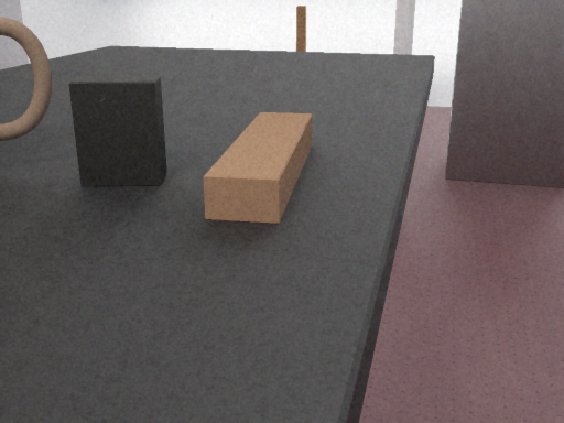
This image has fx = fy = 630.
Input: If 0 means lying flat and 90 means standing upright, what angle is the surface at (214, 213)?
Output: roughly 90°
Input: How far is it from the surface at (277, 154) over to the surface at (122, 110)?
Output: roughly 3.3 inches
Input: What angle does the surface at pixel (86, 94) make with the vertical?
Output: roughly 0°
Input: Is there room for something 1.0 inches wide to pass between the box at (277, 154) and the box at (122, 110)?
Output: yes
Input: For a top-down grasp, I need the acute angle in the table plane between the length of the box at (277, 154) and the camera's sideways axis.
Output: roughly 81°
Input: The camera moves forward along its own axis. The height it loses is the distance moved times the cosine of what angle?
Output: roughly 69°
